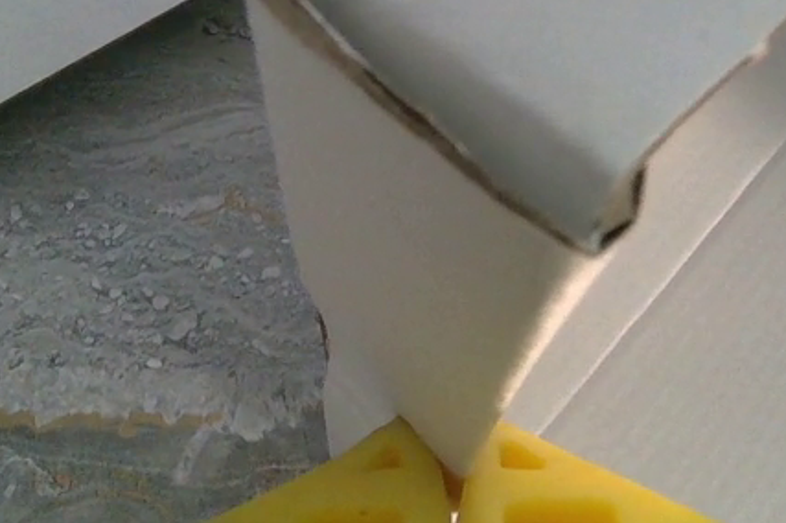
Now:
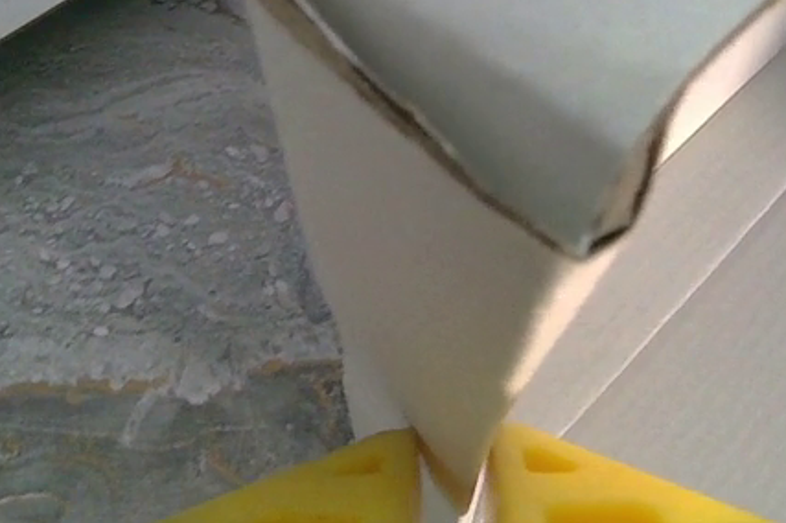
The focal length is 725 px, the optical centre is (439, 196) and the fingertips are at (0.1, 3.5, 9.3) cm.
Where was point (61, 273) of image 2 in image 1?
[114, 302]
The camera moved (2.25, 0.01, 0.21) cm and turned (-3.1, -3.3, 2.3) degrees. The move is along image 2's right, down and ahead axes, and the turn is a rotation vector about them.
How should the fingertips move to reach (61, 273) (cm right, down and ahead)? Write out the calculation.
Same point in image 1: (114, 302)
Lens distortion: small
Without the rotation = (114, 302) rotated by (3.1, 3.3, -2.3) degrees = (168, 272)
Shift in x = 168 - 61 = 107 px
Pixels from centre = 168 - 439 = -271 px
Depth = (focal length · move right - pixels from centre · move ahead) / shift = (725 · 2.25 - (-271) · 0.21) / 107 = (1631.25 - (-56.91)) / 107 = 1688.16 / 107 = 15.8 cm
Right of the camera = (x - centre x) · depth / focal length = (61 - 439) · 15.8 / 725 = -8.2 cm
Down from the camera = (y - centre y) · depth / focal length = (273 - 196) · 15.8 / 725 = 1.7 cm
From the fingertips = (right, down, depth) - fingertips = (-8.2, 1.7, 15.8) - (0.1, 3.5, 9.3) = (-8.3, -1.8, 6.5) cm
Would the fingertips close on that exact spot? no
